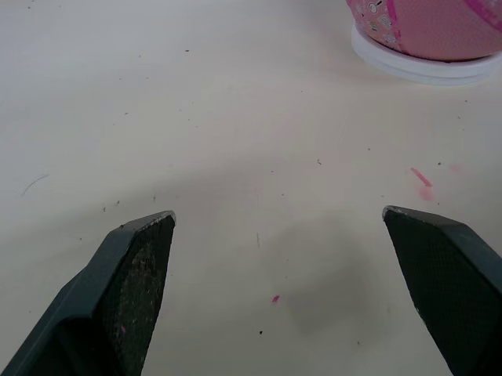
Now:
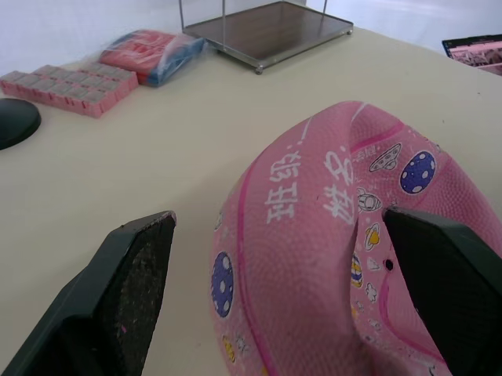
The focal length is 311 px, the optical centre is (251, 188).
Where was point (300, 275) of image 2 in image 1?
moved
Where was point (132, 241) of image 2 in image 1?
on the gripper
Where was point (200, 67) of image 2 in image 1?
out of view
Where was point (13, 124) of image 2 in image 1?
out of view
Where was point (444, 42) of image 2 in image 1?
out of view
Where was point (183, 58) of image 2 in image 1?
out of view
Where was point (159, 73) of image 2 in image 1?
out of view
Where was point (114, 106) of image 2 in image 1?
out of view
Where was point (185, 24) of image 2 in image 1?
out of view
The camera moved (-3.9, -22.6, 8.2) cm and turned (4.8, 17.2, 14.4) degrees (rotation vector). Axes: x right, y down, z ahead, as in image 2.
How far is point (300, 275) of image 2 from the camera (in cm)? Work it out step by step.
Match in image 1: it moved, so can't triangulate
Estimated depth ≈ 6.8 cm
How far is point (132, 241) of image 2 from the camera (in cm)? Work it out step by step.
Match in image 1: it moves with the camera, so can't triangulate
Estimated depth ≈ 7.1 cm
